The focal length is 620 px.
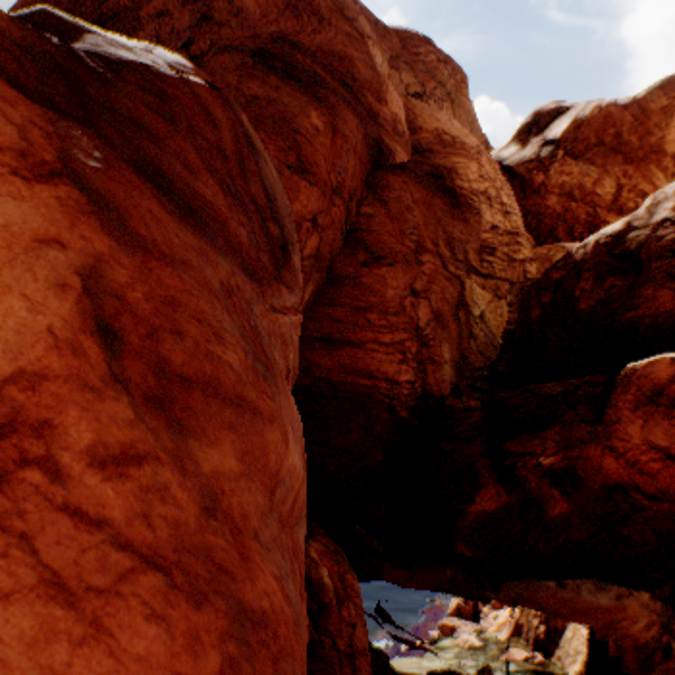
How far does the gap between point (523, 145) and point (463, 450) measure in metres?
25.0

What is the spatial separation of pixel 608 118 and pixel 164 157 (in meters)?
28.9

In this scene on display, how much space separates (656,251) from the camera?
1944cm

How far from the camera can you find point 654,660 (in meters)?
18.9

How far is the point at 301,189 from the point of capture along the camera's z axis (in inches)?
782

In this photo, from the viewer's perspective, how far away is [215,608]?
7160mm

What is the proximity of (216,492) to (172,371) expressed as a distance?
1.74 m

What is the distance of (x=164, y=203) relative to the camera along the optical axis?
382 inches

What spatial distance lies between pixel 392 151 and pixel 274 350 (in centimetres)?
1460

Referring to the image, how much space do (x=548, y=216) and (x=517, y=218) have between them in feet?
27.0

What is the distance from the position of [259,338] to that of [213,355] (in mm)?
2298

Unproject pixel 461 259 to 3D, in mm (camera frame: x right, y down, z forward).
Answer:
(4661, -3057, 24841)

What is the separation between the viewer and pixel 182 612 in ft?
22.5

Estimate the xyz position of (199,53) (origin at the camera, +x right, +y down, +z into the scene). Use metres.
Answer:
(-4.76, -9.63, 20.47)

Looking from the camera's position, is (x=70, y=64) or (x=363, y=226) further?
(x=363, y=226)

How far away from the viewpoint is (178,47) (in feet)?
70.0

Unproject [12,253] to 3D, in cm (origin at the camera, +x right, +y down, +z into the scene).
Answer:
(-390, -101, 695)

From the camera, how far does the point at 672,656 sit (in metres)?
19.2

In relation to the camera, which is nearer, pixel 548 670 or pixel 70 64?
pixel 70 64

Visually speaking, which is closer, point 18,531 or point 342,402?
point 18,531

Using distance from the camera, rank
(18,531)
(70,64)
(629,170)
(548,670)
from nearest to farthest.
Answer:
(18,531)
(70,64)
(629,170)
(548,670)

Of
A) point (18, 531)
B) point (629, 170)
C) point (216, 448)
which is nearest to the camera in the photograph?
point (18, 531)

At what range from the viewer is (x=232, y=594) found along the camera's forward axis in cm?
740
